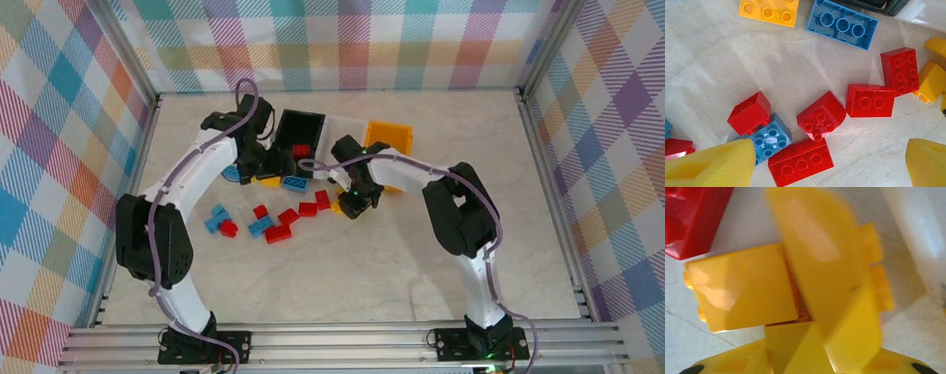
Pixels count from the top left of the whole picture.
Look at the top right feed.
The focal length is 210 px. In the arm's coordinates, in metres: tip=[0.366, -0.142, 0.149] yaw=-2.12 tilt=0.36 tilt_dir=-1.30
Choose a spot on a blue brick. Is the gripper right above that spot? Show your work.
Blue brick: pixel (842, 22)
Going straight down, the gripper lands at: (799, 82)
Gap right in the image: about 0.041 m
Gap up in the image: about 0.059 m
Image right, in the arm's axes = (cos(yaw), sin(yaw)) = (cos(-2.12), sin(-2.12)) = (-0.522, -0.853)
Image up, in the arm's axes = (-sin(yaw), cos(yaw)) = (0.853, -0.522)
Move = gap right * image right + gap up * image up = 0.041 * (-0.522, -0.853) + 0.059 * (0.853, -0.522) = (0.029, -0.066) m
Goal = tip + move = (0.366, -0.142) + (0.029, -0.066) = (0.395, -0.208) m
Length of the move = sqrt(0.029^2 + (-0.066)^2) = 0.072 m
Lined up (within 0.02 m)? 0.072 >= 0.02, so no
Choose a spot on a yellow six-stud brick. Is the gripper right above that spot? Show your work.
Yellow six-stud brick: pixel (769, 1)
Going straight down, the gripper lands at: (799, 82)
Gap right in the image: about -0.025 m
Gap up in the image: about 0.077 m
Image right, in the arm's axes = (cos(yaw), sin(yaw)) = (cos(-2.12), sin(-2.12)) = (-0.522, -0.853)
Image up, in the arm's axes = (-sin(yaw), cos(yaw)) = (0.853, -0.522)
Move = gap right * image right + gap up * image up = -0.025 * (-0.522, -0.853) + 0.077 * (0.853, -0.522) = (0.079, -0.019) m
Goal = tip + move = (0.366, -0.142) + (0.079, -0.019) = (0.445, -0.161) m
Length of the move = sqrt(0.079^2 + (-0.019)^2) = 0.081 m
Lined up (within 0.02 m)? 0.081 >= 0.02, so no
